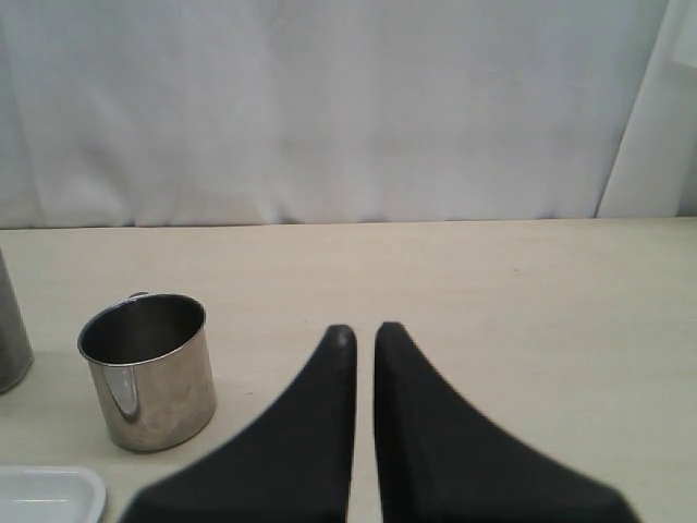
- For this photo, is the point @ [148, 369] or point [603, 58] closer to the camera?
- The point @ [148, 369], it seems.
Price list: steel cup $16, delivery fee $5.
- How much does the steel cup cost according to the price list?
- The steel cup costs $16.
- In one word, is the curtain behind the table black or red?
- White
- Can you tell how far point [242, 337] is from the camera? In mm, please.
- I'd estimate 500 mm.
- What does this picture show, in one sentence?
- A gripper's two dark fingers reach over a pale tabletop that holds a shiny metal cup, part of another metallic object and the corner of a white tray, with a whitish curtain behind.
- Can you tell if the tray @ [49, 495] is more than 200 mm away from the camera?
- Yes
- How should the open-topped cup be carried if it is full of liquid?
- Keep it upright and level.
